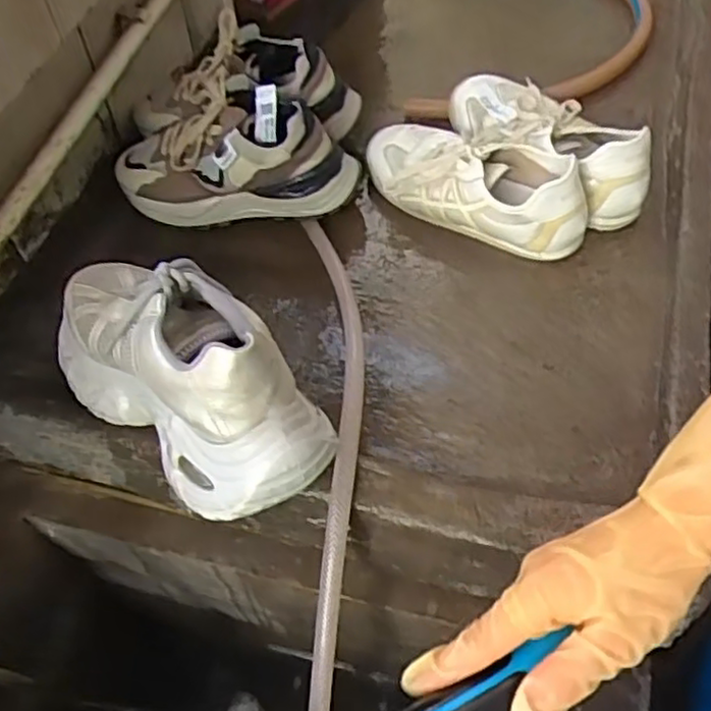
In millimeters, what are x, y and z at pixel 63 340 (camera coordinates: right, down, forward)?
(-237, -12, 574)

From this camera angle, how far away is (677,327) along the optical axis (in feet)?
1.902

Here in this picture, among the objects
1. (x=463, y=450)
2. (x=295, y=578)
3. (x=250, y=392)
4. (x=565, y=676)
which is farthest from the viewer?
(x=295, y=578)

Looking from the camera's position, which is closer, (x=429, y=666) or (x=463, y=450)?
(x=429, y=666)

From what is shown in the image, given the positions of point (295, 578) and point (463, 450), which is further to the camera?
point (295, 578)

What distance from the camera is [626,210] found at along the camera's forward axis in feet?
2.171

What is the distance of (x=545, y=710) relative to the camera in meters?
0.332

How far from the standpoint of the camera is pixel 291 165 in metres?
0.657

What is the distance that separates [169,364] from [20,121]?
1.152ft

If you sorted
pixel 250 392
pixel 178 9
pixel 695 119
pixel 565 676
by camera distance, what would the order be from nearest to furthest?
pixel 565 676 < pixel 250 392 < pixel 695 119 < pixel 178 9

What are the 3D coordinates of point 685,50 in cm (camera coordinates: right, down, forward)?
(37.9, -35.1, 81.5)

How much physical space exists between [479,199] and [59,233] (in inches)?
17.10

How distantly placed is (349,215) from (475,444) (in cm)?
30.2

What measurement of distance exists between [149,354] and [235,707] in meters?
0.527

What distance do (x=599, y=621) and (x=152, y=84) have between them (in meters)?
0.751

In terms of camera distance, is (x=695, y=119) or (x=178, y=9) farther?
(x=178, y=9)

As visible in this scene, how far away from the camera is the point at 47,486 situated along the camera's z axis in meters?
0.656

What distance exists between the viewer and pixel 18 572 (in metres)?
0.659

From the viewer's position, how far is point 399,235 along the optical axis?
0.722 meters

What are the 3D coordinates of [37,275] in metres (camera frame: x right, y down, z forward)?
(-0.317, -0.080, 0.704)

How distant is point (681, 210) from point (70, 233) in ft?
2.006

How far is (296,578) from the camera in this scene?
60.5 centimetres

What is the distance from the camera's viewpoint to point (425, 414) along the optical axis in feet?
1.854
